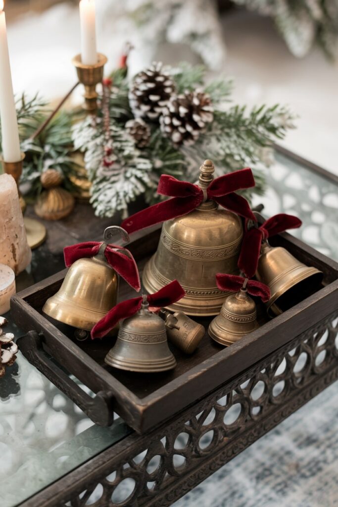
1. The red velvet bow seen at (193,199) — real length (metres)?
0.17 m
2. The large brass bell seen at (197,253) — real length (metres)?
0.19 m
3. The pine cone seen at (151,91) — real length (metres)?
0.08 m
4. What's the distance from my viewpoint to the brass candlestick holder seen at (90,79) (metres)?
1.38 m
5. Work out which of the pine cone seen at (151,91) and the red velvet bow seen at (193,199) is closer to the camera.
The red velvet bow
